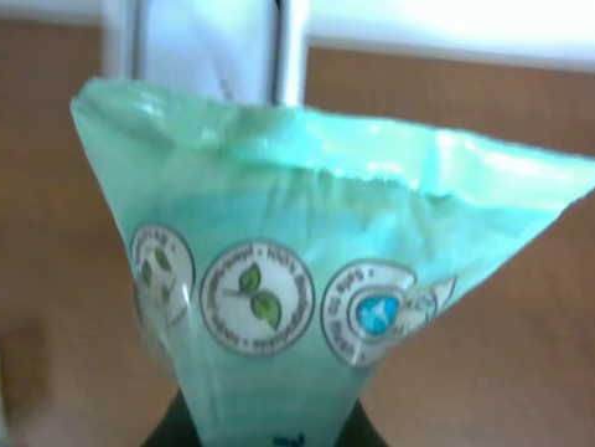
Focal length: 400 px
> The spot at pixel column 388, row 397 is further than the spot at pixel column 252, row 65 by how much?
About 38 mm.
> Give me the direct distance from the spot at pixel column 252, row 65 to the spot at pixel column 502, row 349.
About 197 mm.
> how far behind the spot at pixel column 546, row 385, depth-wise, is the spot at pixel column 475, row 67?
About 40 mm.
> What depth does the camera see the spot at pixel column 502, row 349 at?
About 226 mm.
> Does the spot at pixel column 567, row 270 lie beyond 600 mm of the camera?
No.
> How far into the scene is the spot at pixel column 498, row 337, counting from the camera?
About 228 mm.
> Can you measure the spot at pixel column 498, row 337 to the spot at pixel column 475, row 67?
About 164 mm.
